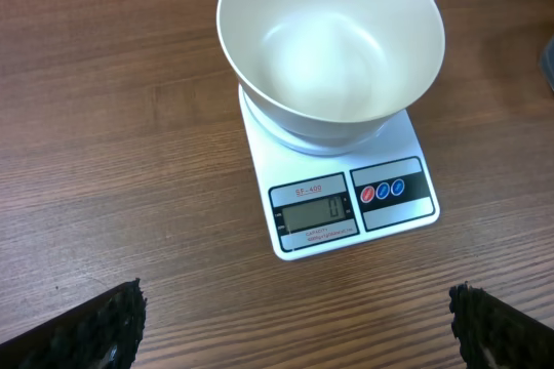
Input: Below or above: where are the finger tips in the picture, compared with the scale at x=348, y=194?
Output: below
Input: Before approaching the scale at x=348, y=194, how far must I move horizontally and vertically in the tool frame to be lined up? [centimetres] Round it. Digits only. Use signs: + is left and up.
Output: (-4, -6)
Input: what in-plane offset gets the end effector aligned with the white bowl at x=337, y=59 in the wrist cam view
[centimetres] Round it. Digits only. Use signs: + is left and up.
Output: (-3, +4)
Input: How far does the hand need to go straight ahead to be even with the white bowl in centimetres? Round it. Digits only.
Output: 25
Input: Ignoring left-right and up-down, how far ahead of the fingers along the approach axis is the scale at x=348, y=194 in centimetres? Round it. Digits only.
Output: 18
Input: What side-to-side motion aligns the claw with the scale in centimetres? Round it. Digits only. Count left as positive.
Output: -4
